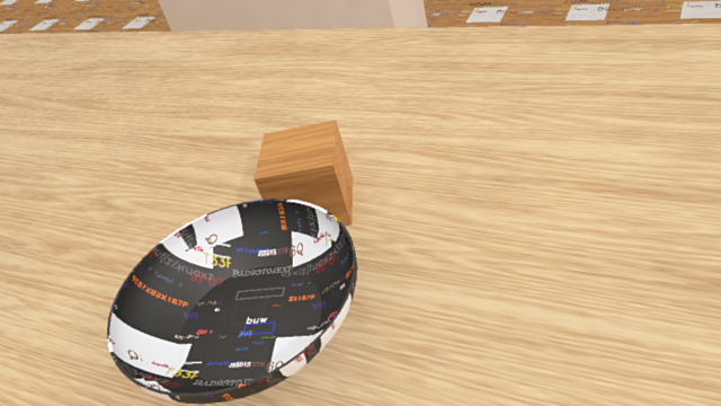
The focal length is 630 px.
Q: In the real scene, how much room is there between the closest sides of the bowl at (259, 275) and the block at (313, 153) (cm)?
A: 0.5 centimeters
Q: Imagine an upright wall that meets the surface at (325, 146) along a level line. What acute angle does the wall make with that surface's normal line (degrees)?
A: 0 deg
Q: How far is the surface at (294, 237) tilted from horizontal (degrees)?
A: 44 deg
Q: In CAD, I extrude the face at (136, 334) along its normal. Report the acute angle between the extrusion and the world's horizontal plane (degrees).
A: 40 deg
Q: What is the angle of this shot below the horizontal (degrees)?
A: 38 deg
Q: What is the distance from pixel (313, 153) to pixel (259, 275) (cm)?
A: 7.2 centimeters
